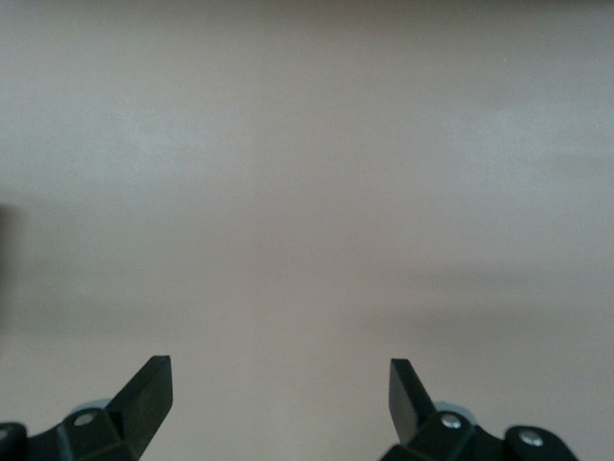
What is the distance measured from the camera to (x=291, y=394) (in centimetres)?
59.3

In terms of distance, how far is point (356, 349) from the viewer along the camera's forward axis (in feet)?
1.92

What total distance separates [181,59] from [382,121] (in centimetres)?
31.4

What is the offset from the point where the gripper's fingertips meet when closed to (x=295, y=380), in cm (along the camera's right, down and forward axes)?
(-1.1, 17.8, 42.8)

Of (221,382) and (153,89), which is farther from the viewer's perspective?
(221,382)

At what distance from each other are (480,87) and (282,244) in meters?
0.38

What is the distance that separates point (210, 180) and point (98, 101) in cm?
20.6

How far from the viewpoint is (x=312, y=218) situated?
1.870 ft

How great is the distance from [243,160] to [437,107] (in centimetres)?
30.4

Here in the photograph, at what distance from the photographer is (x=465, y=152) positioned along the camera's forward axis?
0.56 meters

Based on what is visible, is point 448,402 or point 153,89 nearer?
point 153,89

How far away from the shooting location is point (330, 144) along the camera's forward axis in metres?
0.56

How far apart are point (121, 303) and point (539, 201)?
671 millimetres

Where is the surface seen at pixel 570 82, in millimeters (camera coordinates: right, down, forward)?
(390, -224, 549)

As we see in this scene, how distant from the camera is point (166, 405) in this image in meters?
0.14

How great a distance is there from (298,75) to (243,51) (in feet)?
0.29

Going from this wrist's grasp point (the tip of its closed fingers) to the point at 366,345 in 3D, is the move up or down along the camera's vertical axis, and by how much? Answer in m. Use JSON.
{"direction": "down", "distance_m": 0.119}

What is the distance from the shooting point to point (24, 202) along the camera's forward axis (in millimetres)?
571

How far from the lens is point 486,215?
568mm

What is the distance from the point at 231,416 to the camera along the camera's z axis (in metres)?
0.60

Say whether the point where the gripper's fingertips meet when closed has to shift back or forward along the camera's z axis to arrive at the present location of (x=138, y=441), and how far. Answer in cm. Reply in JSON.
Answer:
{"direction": "back", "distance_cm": 4.2}

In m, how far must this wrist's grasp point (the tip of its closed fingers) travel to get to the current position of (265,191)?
0.42

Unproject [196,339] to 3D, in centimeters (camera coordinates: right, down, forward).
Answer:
(-18.0, 17.0, 58.7)

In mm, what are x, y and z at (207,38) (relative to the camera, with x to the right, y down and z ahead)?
(-151, -287, 548)
